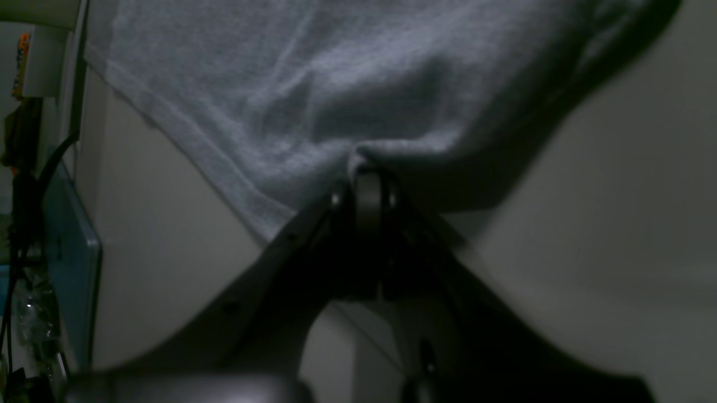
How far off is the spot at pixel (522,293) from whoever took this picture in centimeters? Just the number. 7.9
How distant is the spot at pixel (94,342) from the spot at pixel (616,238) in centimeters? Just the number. 44.1
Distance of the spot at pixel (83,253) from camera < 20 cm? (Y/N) N
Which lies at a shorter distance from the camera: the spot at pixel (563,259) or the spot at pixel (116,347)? spot at pixel (563,259)
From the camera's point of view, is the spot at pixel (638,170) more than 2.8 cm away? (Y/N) Y
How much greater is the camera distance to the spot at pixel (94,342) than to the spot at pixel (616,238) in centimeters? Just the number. 24.7
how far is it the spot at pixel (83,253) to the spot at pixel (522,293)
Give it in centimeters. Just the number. 36.6
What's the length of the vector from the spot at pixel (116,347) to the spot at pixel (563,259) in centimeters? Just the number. 35.7
